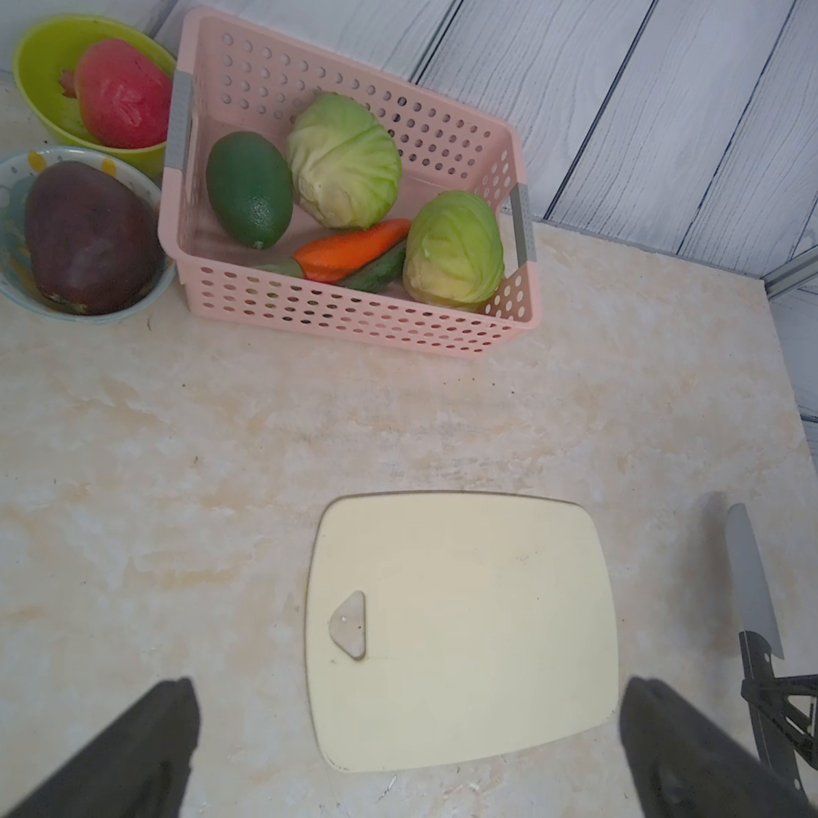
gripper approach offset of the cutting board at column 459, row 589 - 22.3 centimeters.
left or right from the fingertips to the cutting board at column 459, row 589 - Right.
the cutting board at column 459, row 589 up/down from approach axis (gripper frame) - Down: 20.5 centimeters.
